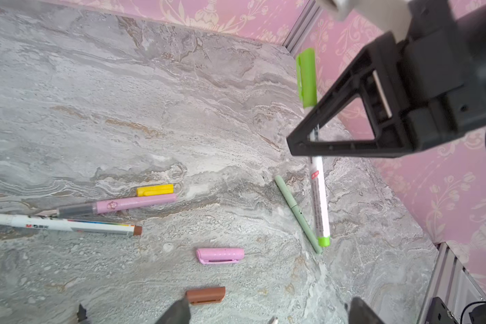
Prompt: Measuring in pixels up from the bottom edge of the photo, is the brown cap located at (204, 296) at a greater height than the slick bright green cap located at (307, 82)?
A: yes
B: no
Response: B: no

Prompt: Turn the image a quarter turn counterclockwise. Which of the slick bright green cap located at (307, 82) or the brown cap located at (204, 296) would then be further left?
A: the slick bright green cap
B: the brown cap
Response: A: the slick bright green cap

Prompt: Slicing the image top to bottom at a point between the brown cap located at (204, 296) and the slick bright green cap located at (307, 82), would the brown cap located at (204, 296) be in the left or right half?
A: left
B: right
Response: A: left

